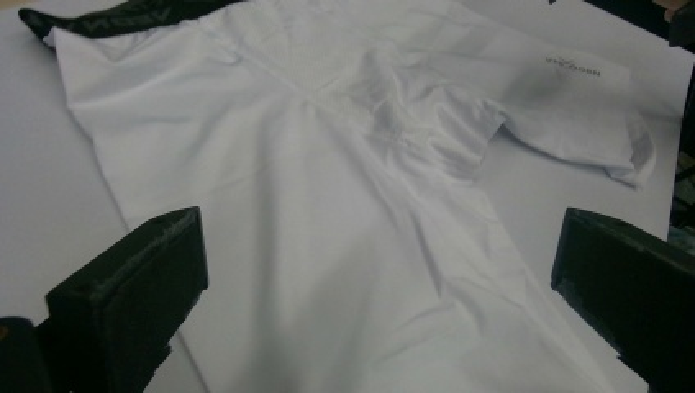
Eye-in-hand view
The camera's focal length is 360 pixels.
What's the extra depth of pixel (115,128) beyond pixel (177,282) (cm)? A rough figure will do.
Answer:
Around 16 centimetres
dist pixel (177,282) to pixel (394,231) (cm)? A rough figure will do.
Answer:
Around 17 centimetres
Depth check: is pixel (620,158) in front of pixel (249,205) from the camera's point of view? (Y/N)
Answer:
N
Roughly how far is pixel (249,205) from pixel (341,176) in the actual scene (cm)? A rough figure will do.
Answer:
Around 7 centimetres
